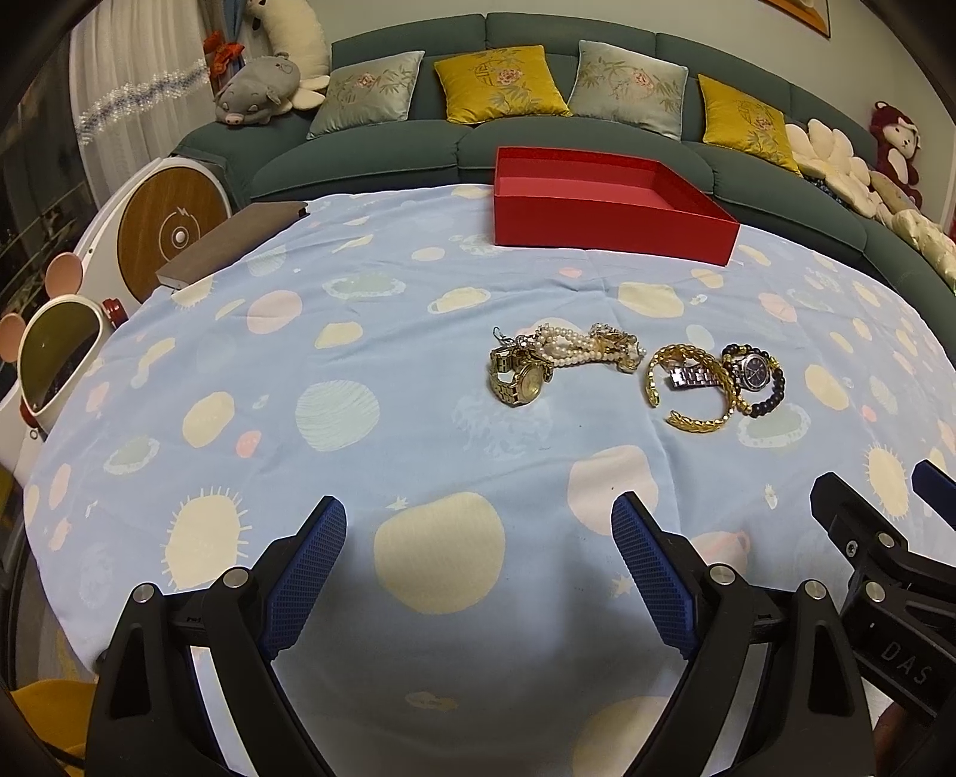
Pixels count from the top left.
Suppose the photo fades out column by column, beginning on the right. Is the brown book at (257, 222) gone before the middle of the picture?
no
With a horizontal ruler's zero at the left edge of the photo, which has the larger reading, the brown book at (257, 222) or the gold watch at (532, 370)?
the gold watch
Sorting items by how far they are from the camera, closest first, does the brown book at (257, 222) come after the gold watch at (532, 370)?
yes
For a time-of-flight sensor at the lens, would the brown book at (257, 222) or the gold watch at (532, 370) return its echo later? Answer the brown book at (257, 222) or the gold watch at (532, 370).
the brown book
